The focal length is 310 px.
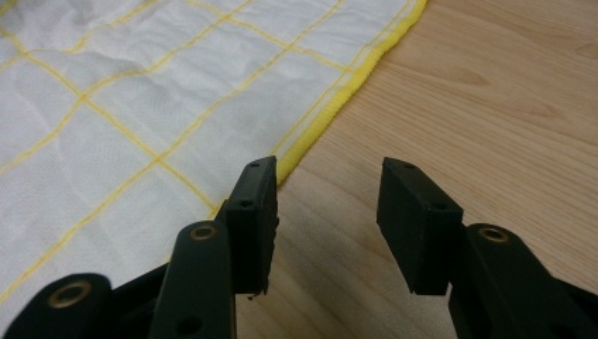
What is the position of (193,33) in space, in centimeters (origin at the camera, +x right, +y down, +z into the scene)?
(-6.0, -7.8, 17.5)

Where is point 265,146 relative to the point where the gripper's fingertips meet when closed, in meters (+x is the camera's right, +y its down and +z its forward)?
(-0.023, -0.017, 0.023)

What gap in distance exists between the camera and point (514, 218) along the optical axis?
0.121m

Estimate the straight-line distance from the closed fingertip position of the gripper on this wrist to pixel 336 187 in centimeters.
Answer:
1.7

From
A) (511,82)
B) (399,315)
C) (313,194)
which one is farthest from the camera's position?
(511,82)

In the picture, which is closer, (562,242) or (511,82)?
(562,242)

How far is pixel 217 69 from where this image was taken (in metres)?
0.158

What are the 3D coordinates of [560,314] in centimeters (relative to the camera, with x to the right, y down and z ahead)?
(4.0, 2.2, 4.7)

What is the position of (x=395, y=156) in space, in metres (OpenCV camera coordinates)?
(0.043, -0.006, 0.135)

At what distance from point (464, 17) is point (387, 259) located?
16.1 centimetres

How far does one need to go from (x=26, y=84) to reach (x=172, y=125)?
0.086 m

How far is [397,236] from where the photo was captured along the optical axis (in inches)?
3.31

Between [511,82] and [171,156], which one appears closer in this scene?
[171,156]

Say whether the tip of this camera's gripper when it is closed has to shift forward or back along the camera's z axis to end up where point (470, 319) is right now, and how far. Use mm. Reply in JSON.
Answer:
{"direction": "back", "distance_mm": 49}

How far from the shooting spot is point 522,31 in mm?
179

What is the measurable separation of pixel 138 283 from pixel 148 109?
0.335 feet

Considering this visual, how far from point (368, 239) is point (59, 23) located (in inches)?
8.39

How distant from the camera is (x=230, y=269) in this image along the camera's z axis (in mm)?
57

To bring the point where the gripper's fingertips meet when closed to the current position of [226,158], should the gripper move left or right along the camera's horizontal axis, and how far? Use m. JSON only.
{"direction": "left", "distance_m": 0.040}

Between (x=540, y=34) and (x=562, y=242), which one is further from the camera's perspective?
(x=540, y=34)

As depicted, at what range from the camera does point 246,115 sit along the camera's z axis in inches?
5.60

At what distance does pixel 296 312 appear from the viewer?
0.339 ft

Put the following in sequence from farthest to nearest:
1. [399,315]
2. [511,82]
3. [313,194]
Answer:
[511,82], [313,194], [399,315]

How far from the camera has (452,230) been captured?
2.73 inches

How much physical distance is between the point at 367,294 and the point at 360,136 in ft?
0.223

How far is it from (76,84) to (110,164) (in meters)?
0.056

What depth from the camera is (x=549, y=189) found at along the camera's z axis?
0.417 ft
